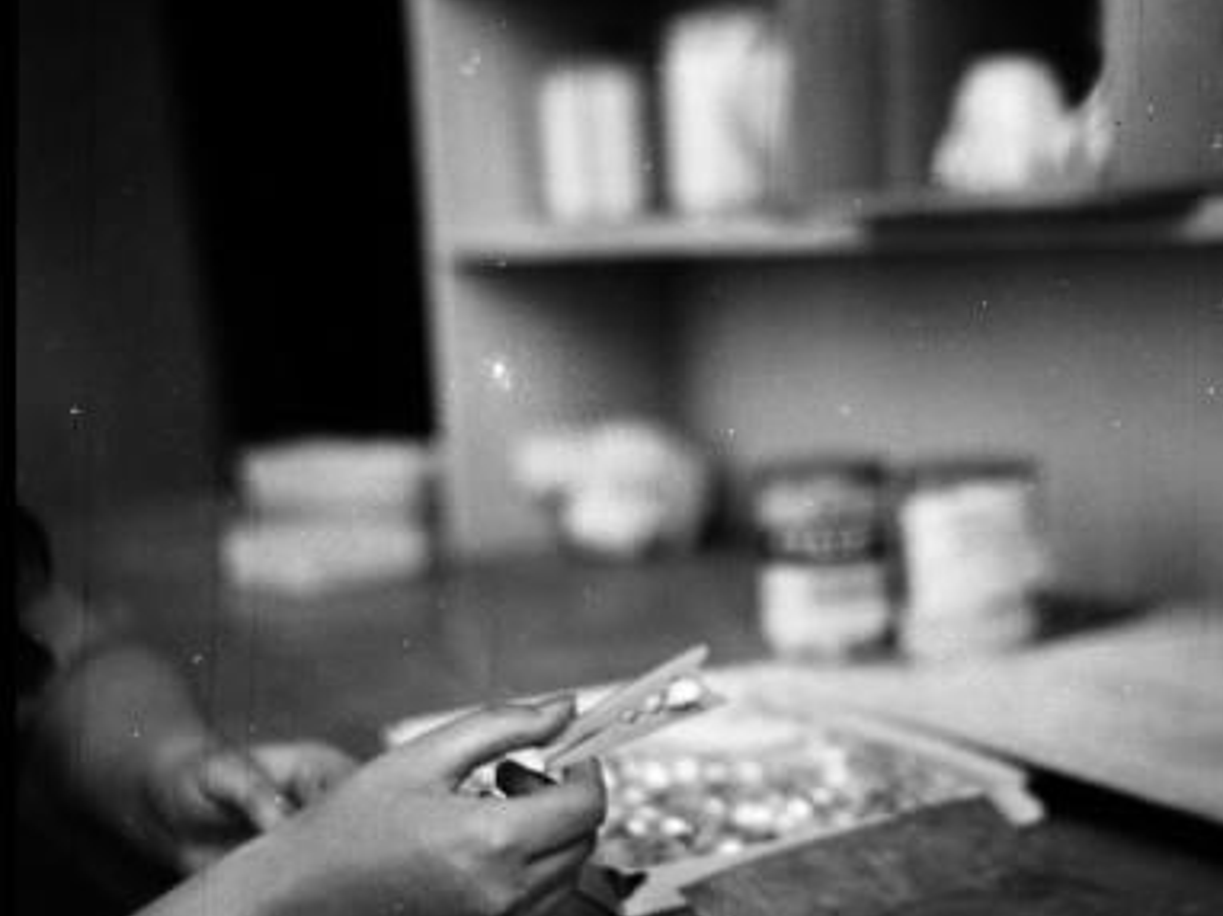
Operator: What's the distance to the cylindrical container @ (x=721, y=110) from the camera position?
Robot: 76.3 in.
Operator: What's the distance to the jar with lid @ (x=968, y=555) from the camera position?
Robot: 66.3 in.
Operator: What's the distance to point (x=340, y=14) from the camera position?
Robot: 97.2 in.
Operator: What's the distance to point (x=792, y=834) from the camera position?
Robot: 56.1 in.
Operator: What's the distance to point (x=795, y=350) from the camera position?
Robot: 86.5 in.
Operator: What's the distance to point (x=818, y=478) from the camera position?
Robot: 69.0 in.
